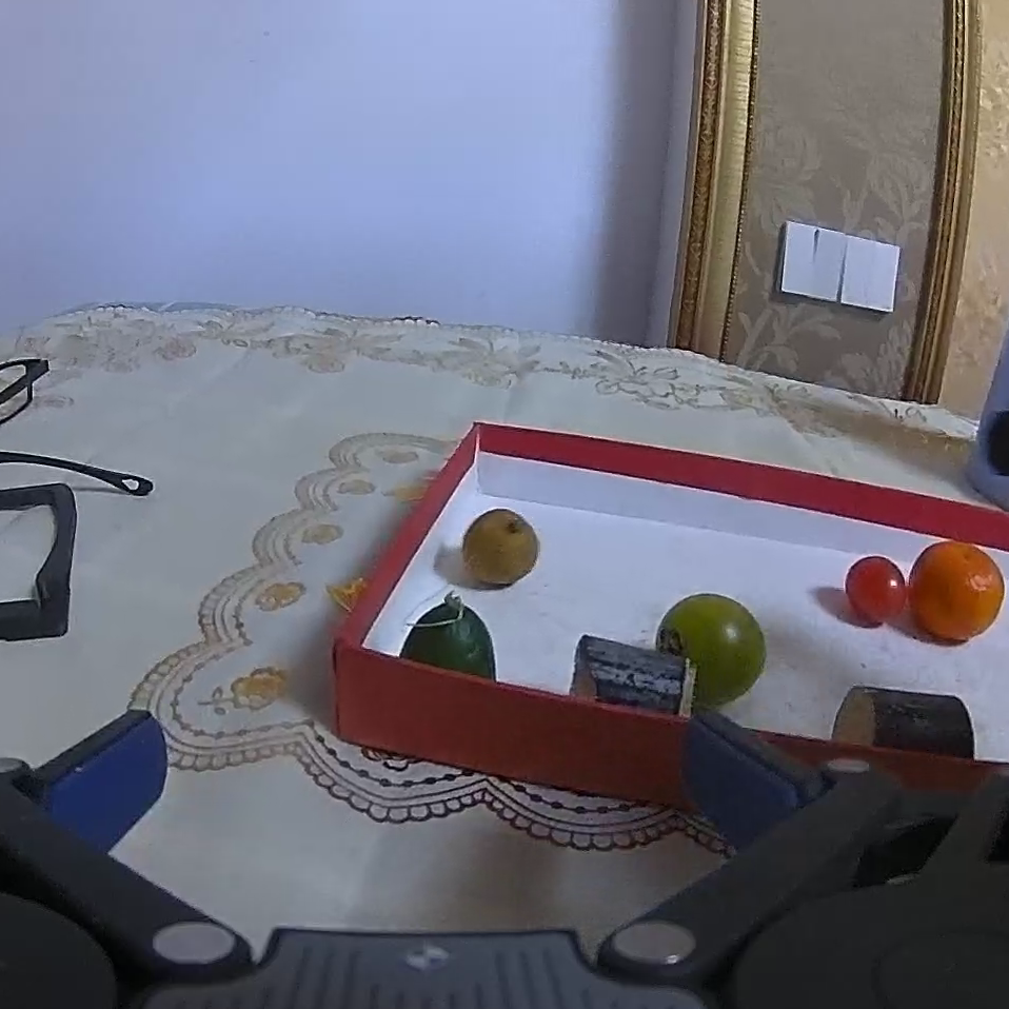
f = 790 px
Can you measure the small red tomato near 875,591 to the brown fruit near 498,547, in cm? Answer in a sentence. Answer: The distance from the small red tomato near 875,591 to the brown fruit near 498,547 is 15.3 cm.
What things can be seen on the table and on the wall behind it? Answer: There is a patterned tablecloth, black-framed items, a shallow box of fruit and vegetable pieces, part of a pale object at the right edge, and white switch plates on the wall.
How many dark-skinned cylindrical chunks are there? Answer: There are two dark-skinned cylindrical chunks.
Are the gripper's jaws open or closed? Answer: The gripper's jaws are open.
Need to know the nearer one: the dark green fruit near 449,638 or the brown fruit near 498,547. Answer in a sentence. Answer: The dark green fruit near 449,638 and the brown fruit near 498,547 differ in depth, and the closer of them is the dark green fruit.
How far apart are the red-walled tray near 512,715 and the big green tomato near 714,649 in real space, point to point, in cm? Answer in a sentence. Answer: The estimated distance from the big green tomato near 714,649 to the red-walled tray near 512,715 is 6.9 cm.
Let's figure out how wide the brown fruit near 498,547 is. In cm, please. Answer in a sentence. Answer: The true width of the brown fruit near 498,547 is 2.9 cm.
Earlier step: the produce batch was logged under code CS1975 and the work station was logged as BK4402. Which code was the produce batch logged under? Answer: The produce batch was logged under code CS1975.
